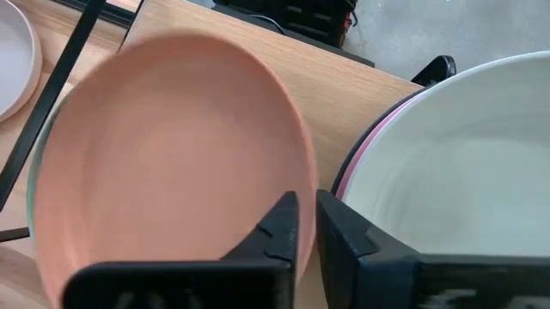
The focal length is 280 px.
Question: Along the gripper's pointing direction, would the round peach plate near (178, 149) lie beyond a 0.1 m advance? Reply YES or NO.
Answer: NO.

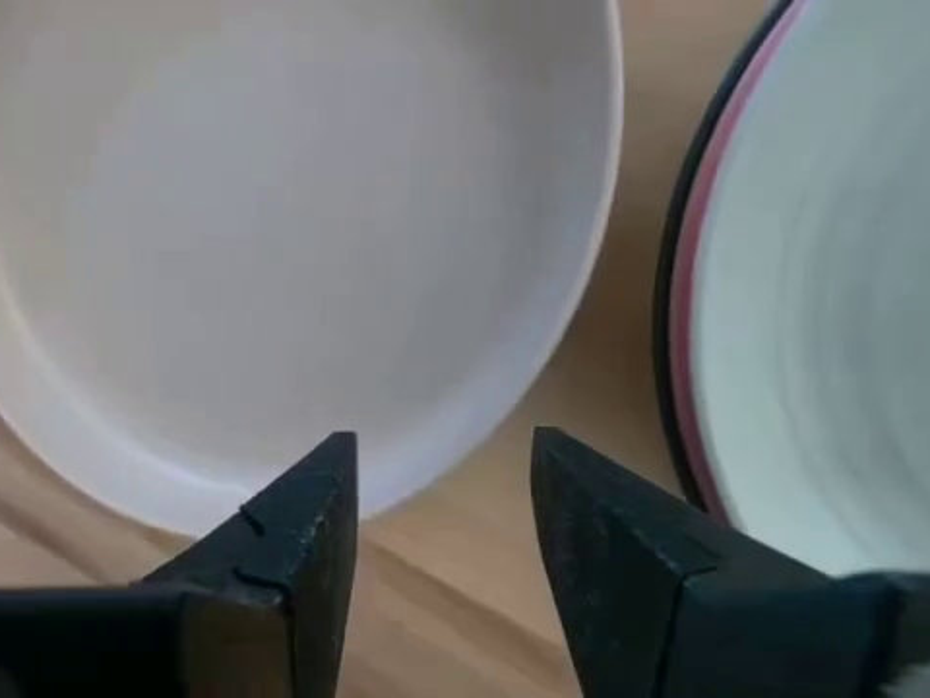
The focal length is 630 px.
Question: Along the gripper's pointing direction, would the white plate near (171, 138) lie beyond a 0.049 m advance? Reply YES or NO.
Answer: YES.

